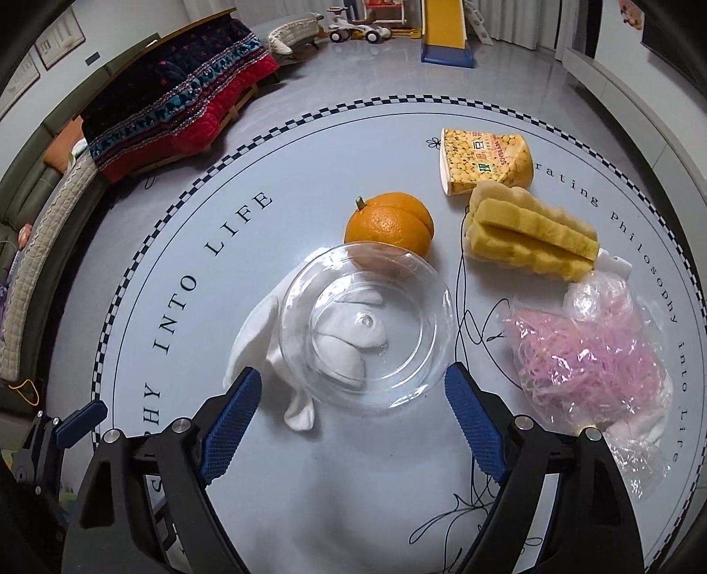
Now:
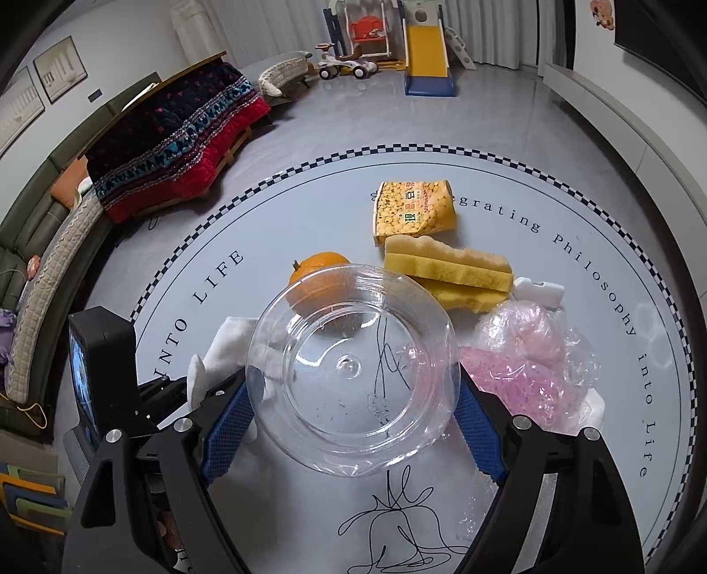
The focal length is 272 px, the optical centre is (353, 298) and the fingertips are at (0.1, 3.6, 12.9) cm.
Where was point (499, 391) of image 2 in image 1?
[611, 366]
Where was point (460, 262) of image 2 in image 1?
[558, 222]
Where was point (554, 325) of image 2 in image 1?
[637, 302]
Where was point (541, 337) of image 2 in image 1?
[629, 312]
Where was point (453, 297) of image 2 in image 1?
[550, 260]
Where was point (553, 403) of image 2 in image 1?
[651, 382]
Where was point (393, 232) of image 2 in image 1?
[471, 181]
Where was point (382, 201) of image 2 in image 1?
[449, 146]
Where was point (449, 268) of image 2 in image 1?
[550, 226]
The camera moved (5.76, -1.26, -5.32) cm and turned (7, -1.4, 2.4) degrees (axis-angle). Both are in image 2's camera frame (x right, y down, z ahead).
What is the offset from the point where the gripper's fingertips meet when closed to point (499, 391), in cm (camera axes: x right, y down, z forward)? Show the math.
Same point in image 1: (611, 366)
Lens distortion: too large to triangulate
Depth by eye ~ 13.5 cm
Right of the camera ~ 8.5 cm
Down from the camera ~ 5.4 cm
Offset = (right, down, depth) - fingertips = (8.5, 5.4, 13.5) - (0.1, 3.6, 12.9) = (8.4, 1.8, 0.6) cm
Would the fingertips close on that exact spot? no
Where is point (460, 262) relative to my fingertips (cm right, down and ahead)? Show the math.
Same point in image 1: (558, 222)
Lens distortion: too large to triangulate
Depth by eye ~ 19.5 cm
Right of the camera ~ 8.2 cm
Down from the camera ~ -2.7 cm
Offset = (right, down, depth) - fingertips = (8.2, -2.7, 19.5) - (0.1, 3.6, 12.9) = (8.1, -6.3, 6.6) cm
Would the fingertips close on that exact spot? no
